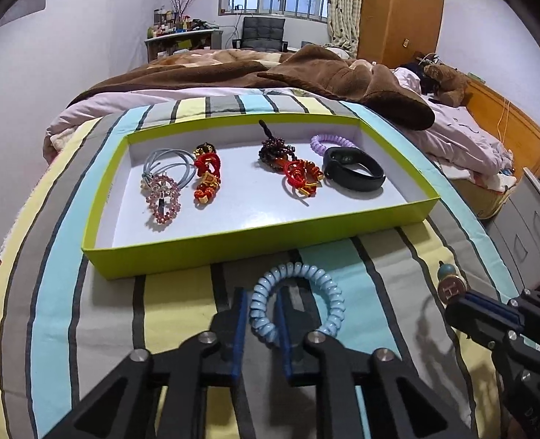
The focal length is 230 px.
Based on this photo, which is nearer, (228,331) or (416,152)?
(228,331)

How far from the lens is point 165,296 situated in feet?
0.387

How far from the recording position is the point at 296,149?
23.7cm

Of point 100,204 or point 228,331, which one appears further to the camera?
point 100,204

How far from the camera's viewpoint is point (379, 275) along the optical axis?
5.58 inches

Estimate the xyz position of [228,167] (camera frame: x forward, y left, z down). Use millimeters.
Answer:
(203, 38, -49)

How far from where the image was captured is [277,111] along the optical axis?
1.046 ft

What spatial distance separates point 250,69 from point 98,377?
2.733 ft

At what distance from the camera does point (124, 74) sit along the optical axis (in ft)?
1.696

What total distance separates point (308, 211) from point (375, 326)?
0.320 feet

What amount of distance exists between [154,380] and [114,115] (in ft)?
1.395

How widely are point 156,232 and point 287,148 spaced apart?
139 millimetres

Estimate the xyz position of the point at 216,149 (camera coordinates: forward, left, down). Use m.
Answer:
(0.222, 0.055, -0.073)

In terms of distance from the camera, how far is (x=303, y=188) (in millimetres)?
184

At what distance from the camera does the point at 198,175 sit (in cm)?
17.8

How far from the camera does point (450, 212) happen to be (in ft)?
0.665

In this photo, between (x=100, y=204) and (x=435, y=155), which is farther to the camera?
(x=435, y=155)

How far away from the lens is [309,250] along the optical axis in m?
0.151

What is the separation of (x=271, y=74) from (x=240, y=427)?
721mm

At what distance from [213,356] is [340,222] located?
0.351ft

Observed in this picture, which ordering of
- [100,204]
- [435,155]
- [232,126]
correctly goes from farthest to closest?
1. [435,155]
2. [232,126]
3. [100,204]

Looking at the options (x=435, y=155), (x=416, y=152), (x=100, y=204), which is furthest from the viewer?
(x=435, y=155)

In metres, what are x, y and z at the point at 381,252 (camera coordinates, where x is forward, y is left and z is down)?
(0.156, -0.086, 0.024)
